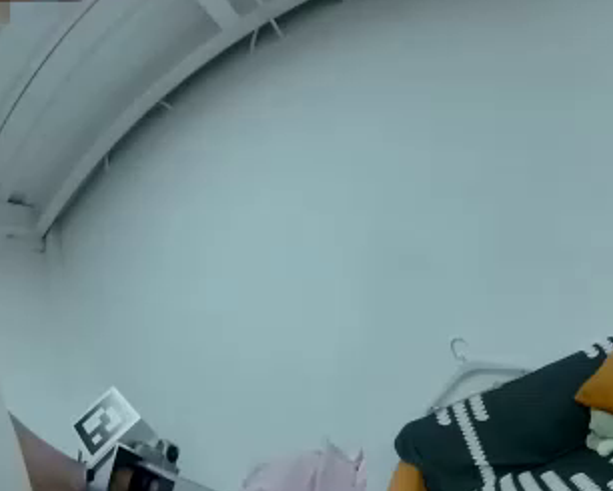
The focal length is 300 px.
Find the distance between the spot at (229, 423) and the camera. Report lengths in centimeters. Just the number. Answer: 116.7
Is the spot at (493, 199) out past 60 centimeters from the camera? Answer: yep
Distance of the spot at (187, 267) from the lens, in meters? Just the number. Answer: 1.468
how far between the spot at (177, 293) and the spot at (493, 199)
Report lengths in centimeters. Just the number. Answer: 138.9
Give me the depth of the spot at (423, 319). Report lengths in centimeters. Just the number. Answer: 93.1
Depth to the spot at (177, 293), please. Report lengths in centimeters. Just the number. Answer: 146.6
